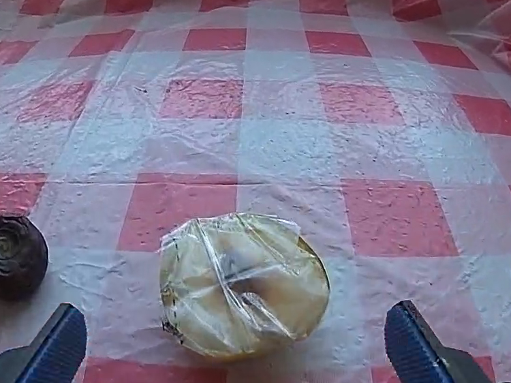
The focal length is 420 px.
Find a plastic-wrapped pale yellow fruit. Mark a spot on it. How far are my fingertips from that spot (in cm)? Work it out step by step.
Where the fingertips would meet: at (240, 312), depth ≈ 12.9 cm
Plastic-wrapped pale yellow fruit: at (242, 282), depth ≈ 14.9 cm
Forward = object depth − fingertip depth = 14.9 − 12.9 = 2.0 cm
Right of the fingertips ≈ 0.1 cm
Down from the fingertips ≈ -0.6 cm
Distance = √(forward² + right² + down²) = √(2.0² + 0.1² + (-0.6)²) = 2.1 cm
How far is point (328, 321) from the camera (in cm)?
16.8
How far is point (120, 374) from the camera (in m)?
0.15
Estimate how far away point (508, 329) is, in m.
0.16
